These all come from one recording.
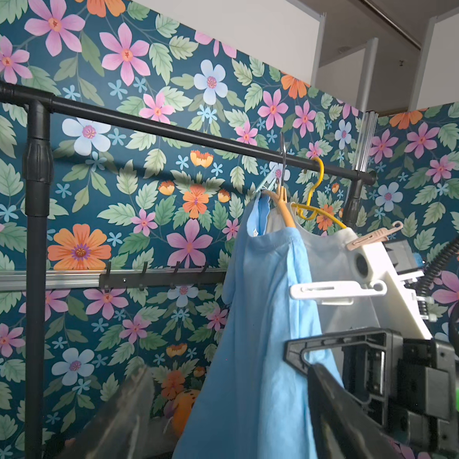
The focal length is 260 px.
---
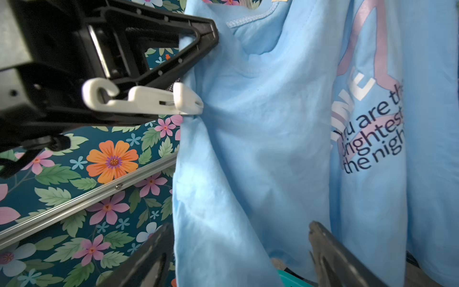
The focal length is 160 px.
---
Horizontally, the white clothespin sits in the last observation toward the left.
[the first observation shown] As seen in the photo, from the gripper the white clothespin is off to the right.
